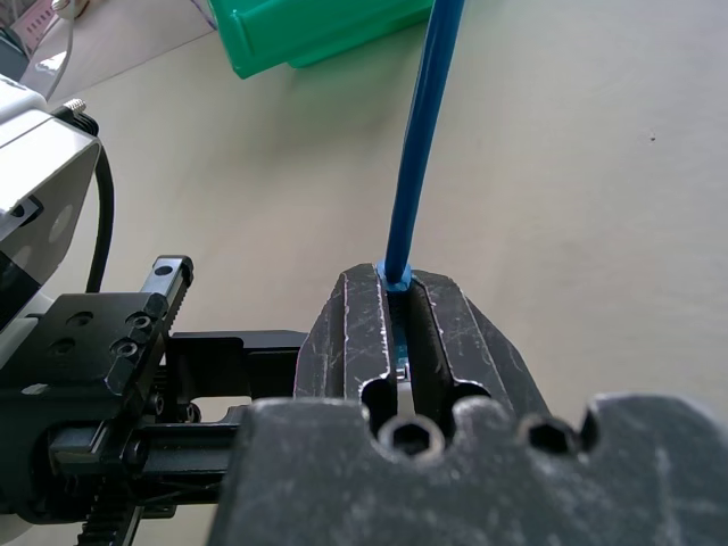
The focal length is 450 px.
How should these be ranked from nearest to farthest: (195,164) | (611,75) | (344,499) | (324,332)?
(344,499) < (324,332) < (611,75) < (195,164)

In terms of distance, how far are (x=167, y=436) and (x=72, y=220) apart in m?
0.059

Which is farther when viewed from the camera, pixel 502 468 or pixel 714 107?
pixel 714 107

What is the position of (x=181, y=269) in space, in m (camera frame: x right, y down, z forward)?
(-0.058, -0.001, 0.146)

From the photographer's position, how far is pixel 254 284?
210 mm

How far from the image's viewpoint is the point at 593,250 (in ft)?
0.450

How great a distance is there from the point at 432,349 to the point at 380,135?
0.511 feet

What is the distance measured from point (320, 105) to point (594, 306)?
0.172 m

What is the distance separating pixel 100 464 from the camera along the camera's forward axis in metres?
0.093

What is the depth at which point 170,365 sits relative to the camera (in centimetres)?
13.4

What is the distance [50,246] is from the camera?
10.9 centimetres

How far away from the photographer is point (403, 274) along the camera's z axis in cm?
8.8

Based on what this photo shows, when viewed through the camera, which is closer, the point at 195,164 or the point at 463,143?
the point at 463,143

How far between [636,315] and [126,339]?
135 millimetres

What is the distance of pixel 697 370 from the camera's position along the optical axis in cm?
11.2

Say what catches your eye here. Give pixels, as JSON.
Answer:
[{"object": "blue cable", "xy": [420, 149]}]

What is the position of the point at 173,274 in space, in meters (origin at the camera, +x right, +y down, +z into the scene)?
(-0.057, 0.000, 0.139)

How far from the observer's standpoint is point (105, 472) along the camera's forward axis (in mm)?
95
